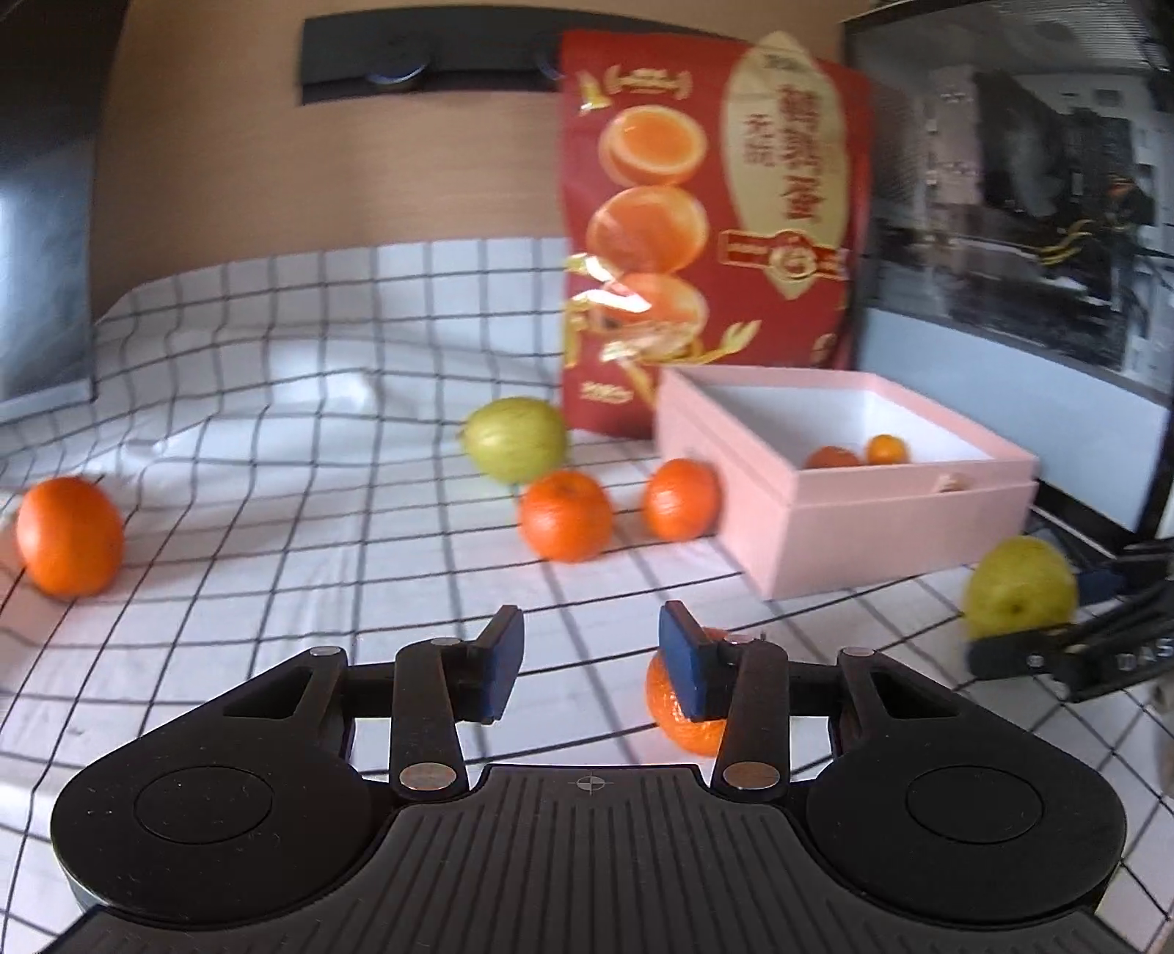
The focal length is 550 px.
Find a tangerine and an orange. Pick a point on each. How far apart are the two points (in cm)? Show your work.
Tangerine: pixel (682, 494), depth ≈ 28.0 cm
Orange: pixel (564, 511), depth ≈ 26.0 cm
Offset in the image plane ≈ 6.0 cm
Depth offset = 28.0 - 26.0 = 2.0 cm
Distance = sqrt(offset in the image plane^2 + depth offset^2) = sqrt(6.0^2 + 2.0^2) = 6.3 cm
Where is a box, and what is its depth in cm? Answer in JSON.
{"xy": [800, 531], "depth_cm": 23.3}
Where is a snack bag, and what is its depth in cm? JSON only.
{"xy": [715, 164], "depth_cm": 35.8}
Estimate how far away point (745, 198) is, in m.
0.367
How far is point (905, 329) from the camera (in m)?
0.408
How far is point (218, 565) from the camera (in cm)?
25.7
